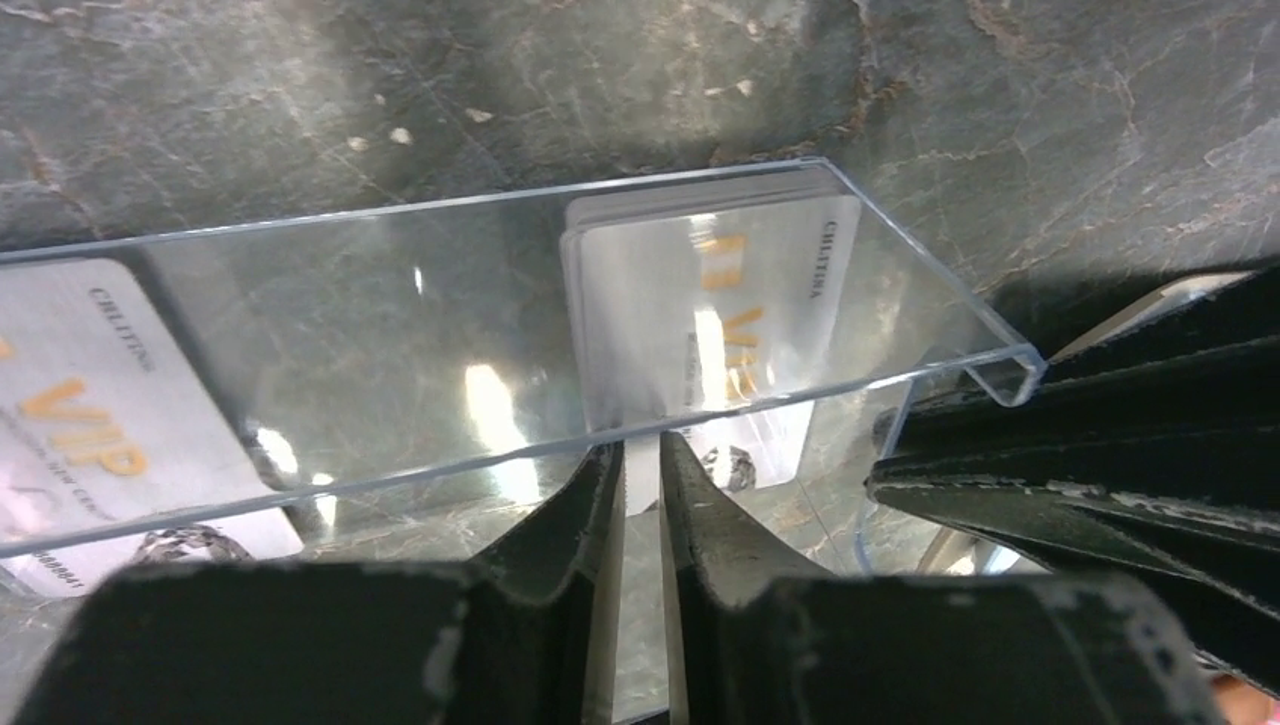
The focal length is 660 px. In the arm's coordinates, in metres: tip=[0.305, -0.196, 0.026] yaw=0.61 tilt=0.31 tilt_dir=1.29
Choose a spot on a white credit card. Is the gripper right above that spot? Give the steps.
White credit card: at (121, 452)
Going straight down, the gripper lands at: (625, 396)
Offset right in the image ~ -0.106 m
Offset up in the image ~ 0.011 m (as if seen from straight overhead; perspective puts the point's pixel below the landing spot)
Image right, in the arm's axes = (cos(yaw), sin(yaw)) = (cos(0.61), sin(0.61)) = (0.820, 0.573)
Image up, in the arm's axes = (-sin(yaw), cos(yaw)) = (-0.573, 0.820)
Move = offset right * image right + offset up * image up = -0.106 * (0.820, 0.573) + 0.011 * (-0.573, 0.820) = (-0.093, -0.052) m
New position = tip + move = (0.305, -0.196) + (-0.093, -0.052) = (0.212, -0.248) m
Length of the move = sqrt((-0.093)**2 + (-0.052)**2) = 0.107 m
Lined up (within 0.02 m)? 0.107 >= 0.02, so no
